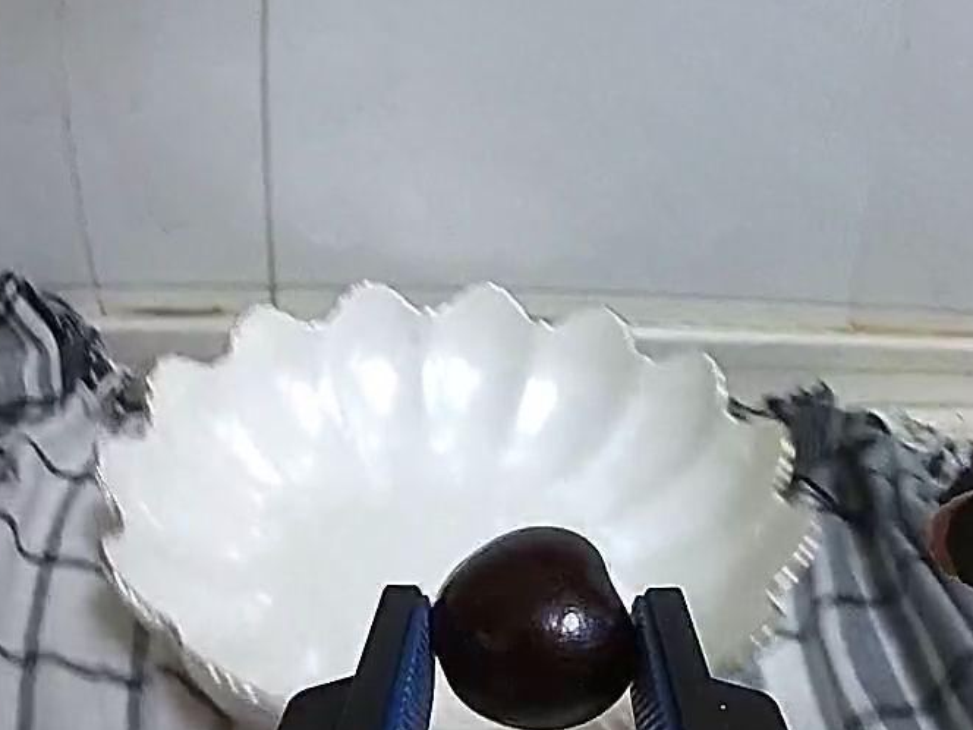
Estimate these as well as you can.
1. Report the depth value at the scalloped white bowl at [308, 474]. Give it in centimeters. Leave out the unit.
41.5
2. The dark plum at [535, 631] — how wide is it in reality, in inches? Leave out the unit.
1.0
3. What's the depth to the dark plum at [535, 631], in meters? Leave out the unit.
0.115
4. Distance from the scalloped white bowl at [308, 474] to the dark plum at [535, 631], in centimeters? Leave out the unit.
31.9
